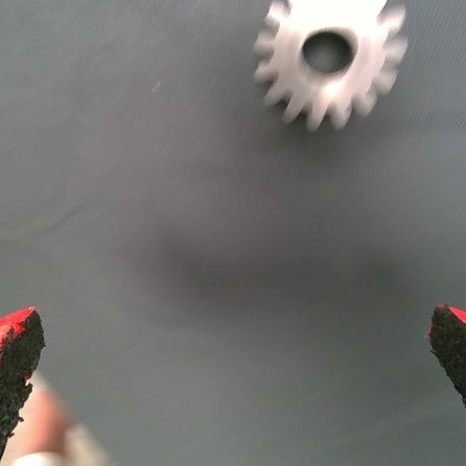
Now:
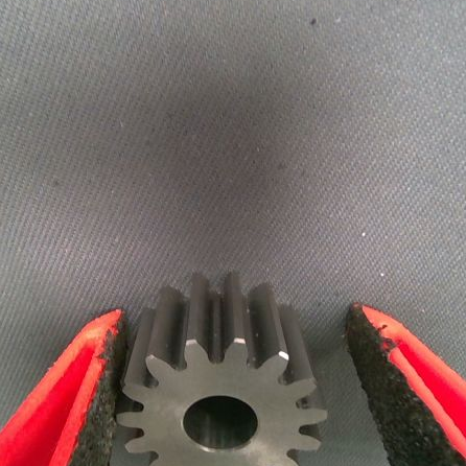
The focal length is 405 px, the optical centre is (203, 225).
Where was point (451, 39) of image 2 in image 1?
out of view
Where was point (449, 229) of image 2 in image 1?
out of view
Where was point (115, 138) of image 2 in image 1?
out of view
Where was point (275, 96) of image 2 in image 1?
out of view
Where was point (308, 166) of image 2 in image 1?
out of view
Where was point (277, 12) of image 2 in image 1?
out of view
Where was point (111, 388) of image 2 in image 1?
on the gripper
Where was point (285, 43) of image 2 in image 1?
out of view
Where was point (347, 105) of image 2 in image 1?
out of view
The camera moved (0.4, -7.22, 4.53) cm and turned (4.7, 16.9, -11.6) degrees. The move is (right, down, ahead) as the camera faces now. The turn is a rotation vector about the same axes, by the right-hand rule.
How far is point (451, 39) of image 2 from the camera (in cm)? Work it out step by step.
In image 1: out of view, so can't triangulate
Depth by eye ≈ 7.3 cm
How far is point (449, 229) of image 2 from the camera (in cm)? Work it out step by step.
In image 1: out of view, so can't triangulate
Depth by eye ≈ 8.8 cm
